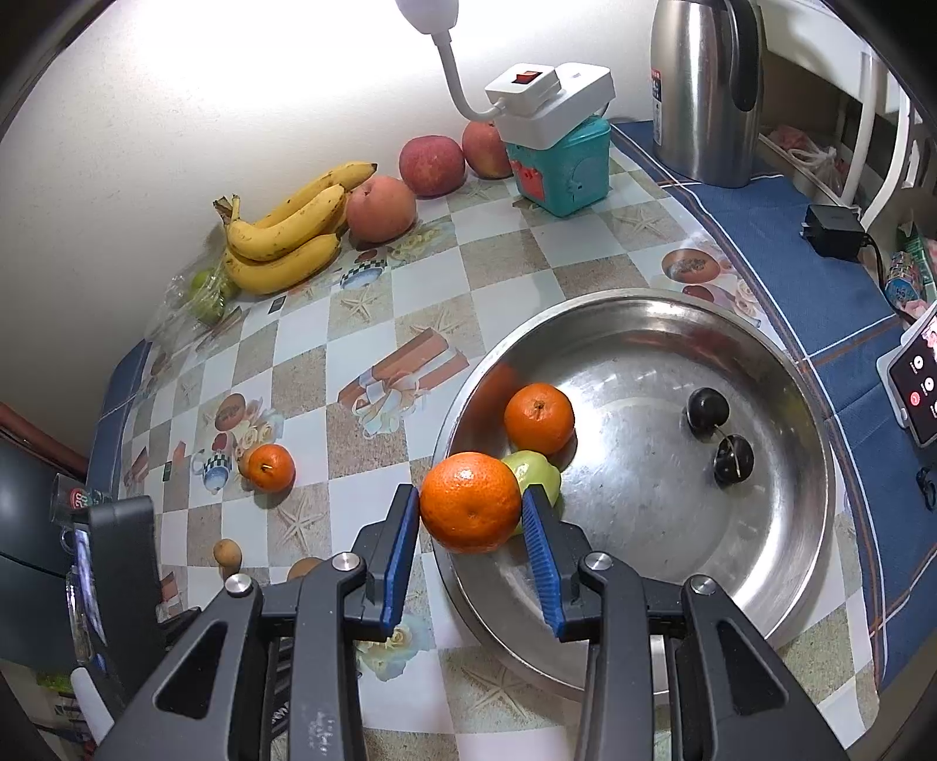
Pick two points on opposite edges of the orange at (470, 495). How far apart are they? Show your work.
Real span ≈ 3.5 cm
Edge pixels: (470, 452), (470, 552)
Span in pixels = 552 - 452 = 100 px
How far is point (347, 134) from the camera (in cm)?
34.2
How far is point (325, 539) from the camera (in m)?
0.228
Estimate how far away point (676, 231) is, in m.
0.251
